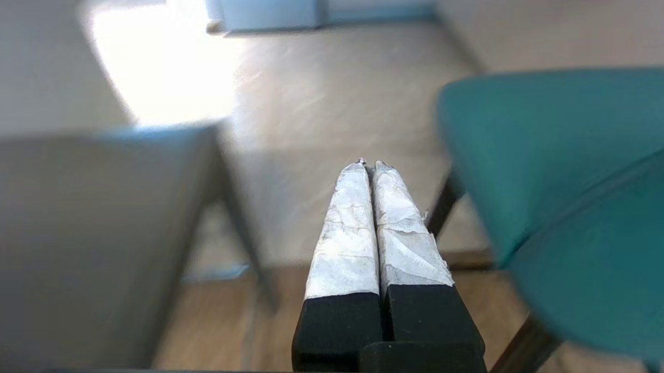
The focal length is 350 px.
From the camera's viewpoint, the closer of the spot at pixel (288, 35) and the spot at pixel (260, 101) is the spot at pixel (260, 101).
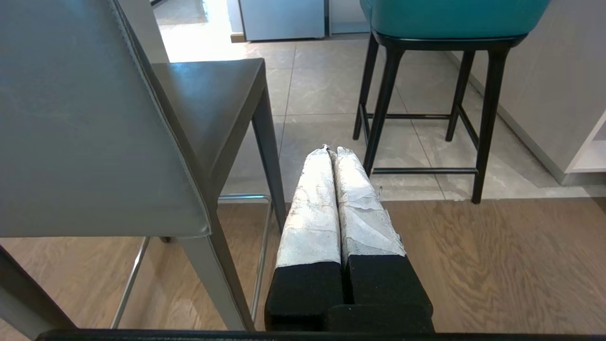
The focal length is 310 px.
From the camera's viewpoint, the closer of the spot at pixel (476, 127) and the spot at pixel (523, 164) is the spot at pixel (523, 164).
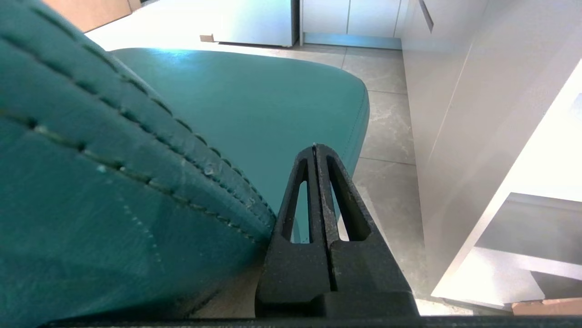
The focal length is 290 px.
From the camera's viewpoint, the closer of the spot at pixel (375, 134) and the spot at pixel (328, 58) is the spot at pixel (375, 134).
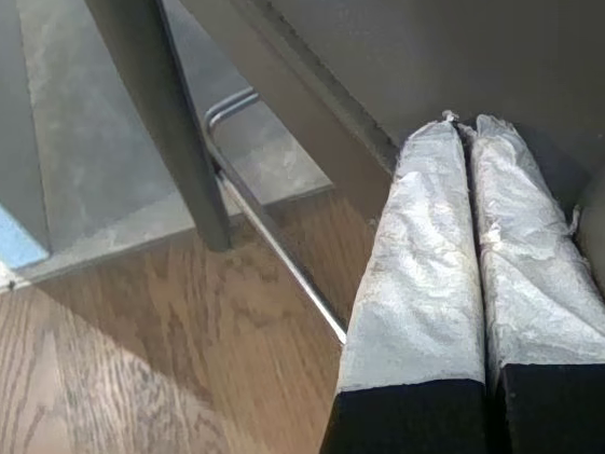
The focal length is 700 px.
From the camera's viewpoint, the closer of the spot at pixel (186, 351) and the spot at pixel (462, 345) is the spot at pixel (462, 345).
